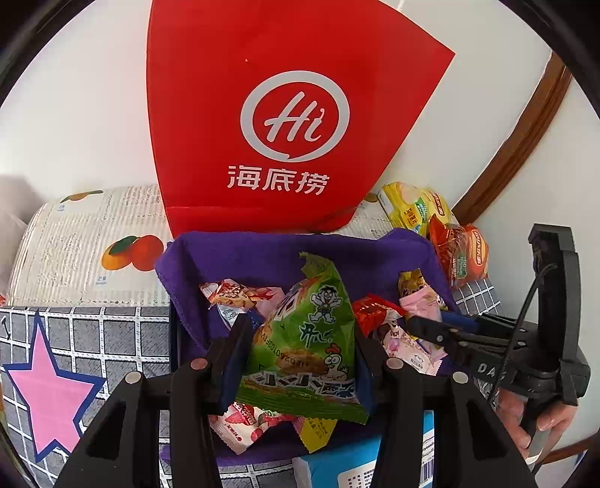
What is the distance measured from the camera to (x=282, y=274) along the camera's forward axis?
0.24 metres

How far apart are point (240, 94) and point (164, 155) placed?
8.0cm

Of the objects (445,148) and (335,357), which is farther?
(445,148)

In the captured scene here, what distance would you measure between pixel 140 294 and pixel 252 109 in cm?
20.2

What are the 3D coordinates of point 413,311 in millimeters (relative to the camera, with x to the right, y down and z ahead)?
(113, 49, 198)

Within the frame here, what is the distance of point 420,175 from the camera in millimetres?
411

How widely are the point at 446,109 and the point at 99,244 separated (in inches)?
22.16

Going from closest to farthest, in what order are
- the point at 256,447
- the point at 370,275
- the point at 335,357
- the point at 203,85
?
the point at 335,357, the point at 203,85, the point at 256,447, the point at 370,275

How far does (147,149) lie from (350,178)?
0.26 metres

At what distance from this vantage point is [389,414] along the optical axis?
0.184 ft

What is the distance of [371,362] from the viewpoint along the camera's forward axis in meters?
0.08

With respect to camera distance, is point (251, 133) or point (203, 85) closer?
point (203, 85)

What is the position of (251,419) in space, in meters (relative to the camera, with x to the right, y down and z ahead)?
(-0.035, 0.128, 0.151)

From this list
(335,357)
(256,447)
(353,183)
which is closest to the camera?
(335,357)

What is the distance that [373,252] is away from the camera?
0.911ft

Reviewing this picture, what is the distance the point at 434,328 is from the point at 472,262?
0.26m

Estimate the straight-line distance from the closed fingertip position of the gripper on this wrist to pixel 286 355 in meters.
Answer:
0.04

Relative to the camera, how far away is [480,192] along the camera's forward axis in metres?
0.46

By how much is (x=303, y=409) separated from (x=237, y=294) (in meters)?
0.10

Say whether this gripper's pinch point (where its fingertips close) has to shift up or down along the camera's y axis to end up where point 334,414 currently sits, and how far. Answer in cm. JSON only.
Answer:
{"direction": "down", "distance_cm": 4.0}

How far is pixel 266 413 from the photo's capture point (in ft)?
0.52

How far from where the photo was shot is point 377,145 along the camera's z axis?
0.18 m

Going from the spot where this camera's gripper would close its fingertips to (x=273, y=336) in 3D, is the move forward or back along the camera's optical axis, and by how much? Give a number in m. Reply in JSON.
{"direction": "back", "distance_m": 0.040}

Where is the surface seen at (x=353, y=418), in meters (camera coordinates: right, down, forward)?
(0.029, 0.079, 0.093)

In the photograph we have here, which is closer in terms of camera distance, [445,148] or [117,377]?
[117,377]

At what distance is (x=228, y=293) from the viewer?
0.539ft

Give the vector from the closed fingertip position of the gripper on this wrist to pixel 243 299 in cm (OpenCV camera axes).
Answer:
(-3.8, -0.6, 3.6)
